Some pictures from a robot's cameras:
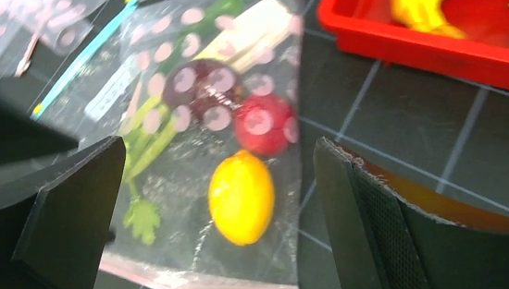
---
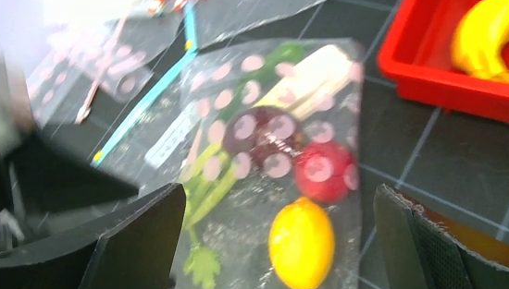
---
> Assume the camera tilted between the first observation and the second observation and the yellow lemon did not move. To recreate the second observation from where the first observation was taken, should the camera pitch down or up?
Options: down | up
up
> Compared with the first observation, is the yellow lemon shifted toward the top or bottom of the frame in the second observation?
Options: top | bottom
bottom
